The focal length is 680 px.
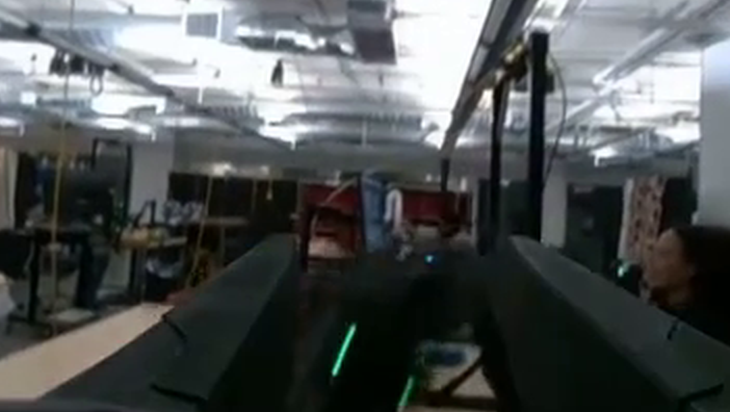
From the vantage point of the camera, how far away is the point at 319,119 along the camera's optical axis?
5.527m

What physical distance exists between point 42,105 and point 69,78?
12.31 inches

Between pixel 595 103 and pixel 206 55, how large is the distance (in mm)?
3065

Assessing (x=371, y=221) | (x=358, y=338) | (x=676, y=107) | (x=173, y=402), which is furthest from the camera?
(x=676, y=107)

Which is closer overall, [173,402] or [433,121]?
[173,402]

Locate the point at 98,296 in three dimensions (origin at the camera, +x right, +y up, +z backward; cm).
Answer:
(-197.2, -66.4, -497.7)

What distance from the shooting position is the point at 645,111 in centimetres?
499.4

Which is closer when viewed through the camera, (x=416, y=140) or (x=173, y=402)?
(x=173, y=402)

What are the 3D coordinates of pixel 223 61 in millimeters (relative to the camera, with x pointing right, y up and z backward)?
(-1158, 1181, -5395)

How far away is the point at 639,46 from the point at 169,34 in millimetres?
3593

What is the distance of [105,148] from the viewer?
17.391 feet

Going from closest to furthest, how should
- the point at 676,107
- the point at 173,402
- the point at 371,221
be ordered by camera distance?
the point at 173,402 < the point at 371,221 < the point at 676,107

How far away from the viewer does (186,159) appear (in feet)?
17.726

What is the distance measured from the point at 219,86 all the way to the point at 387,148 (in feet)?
4.898

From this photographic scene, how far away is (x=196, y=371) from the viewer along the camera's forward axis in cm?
6.4

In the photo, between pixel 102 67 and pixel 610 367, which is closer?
pixel 610 367

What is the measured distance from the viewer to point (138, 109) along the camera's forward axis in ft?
18.002

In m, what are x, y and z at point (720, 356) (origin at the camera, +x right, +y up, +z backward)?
(0.036, -0.015, -0.070)

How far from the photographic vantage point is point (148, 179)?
529.4cm

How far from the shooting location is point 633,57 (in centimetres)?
480.7

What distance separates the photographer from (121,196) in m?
5.235

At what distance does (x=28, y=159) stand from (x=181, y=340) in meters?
5.686

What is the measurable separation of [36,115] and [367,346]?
220.36 inches
